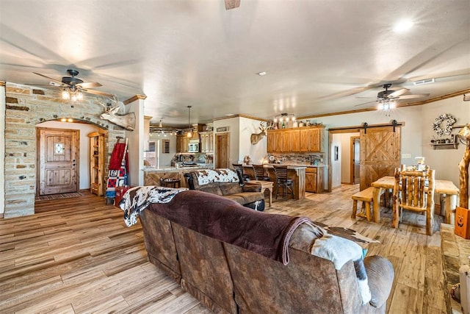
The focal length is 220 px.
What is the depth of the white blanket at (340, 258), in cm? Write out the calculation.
Endpoints: (313, 243), (371, 299)
Real span ~ 37.5 cm
Span in the image = sqrt((371 - 313)**2 + (299 - 243)**2) = 81 px
Distance from the camera = focal length * real span / span in the image = 220 * 37.5 / 81 = 101.9 cm
